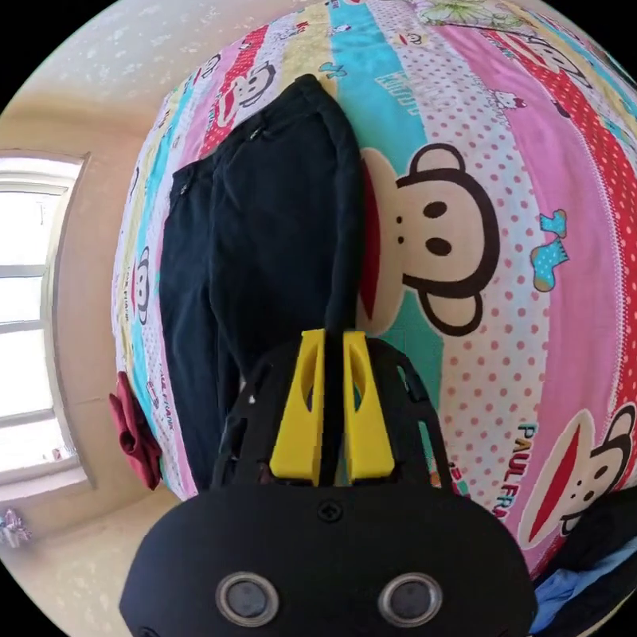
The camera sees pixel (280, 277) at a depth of 27.2 centimeters.
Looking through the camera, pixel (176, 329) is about 38.8 centimeters away.
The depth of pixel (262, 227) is 28.2 centimeters.
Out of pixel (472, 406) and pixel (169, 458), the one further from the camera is pixel (169, 458).
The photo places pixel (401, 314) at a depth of 22.7 centimeters.
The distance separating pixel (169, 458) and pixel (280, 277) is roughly 67.1 centimeters.
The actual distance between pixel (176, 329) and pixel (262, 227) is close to 26.8 centimeters.
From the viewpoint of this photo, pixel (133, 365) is 60.5 centimeters away.
